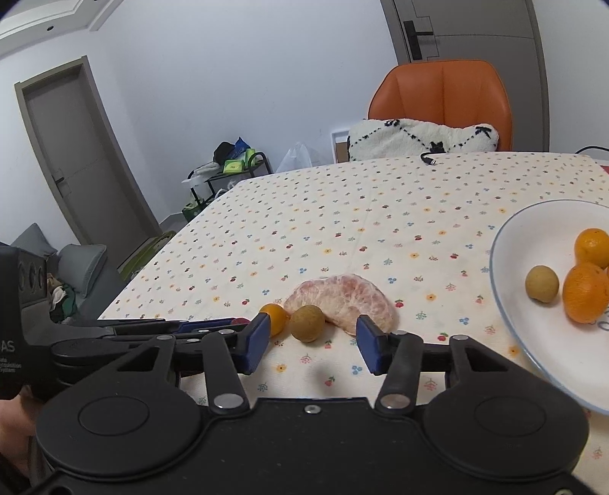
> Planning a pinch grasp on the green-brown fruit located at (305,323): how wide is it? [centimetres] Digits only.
2.6
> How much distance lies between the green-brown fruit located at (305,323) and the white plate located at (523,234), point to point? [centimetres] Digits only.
19.1
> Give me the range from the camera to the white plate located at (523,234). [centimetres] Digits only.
18.7
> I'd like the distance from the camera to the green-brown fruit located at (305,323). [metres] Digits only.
0.198
